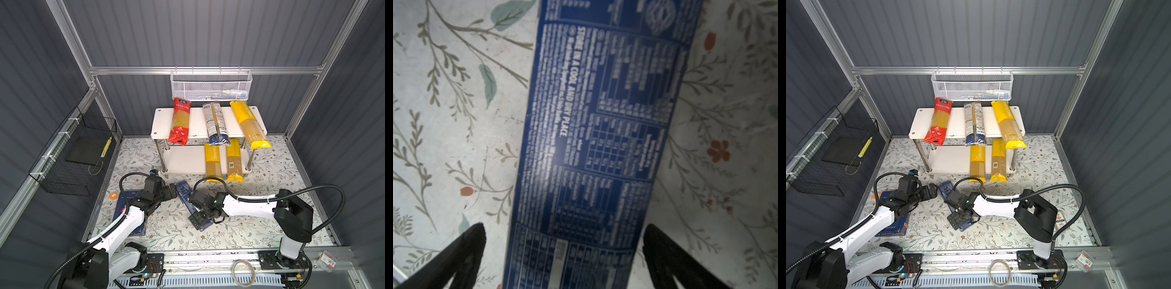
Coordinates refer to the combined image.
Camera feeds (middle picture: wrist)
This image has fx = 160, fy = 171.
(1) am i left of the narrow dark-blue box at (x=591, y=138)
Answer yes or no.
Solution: yes
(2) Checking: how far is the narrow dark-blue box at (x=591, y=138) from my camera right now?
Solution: ~72 mm
